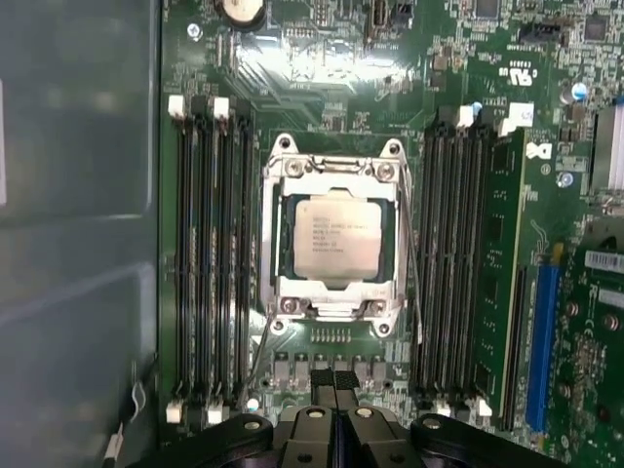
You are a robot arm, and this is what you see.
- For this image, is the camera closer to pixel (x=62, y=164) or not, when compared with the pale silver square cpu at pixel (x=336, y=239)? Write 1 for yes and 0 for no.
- 1
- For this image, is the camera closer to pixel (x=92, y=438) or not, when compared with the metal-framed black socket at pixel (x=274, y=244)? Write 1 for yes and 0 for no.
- 1
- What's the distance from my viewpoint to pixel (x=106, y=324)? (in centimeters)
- Maybe 15.7 cm.
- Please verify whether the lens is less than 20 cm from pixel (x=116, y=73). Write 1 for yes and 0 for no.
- 1
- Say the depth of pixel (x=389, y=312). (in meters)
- Maybe 0.206 m.
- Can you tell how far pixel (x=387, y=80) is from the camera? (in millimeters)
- I'd say 198 mm.
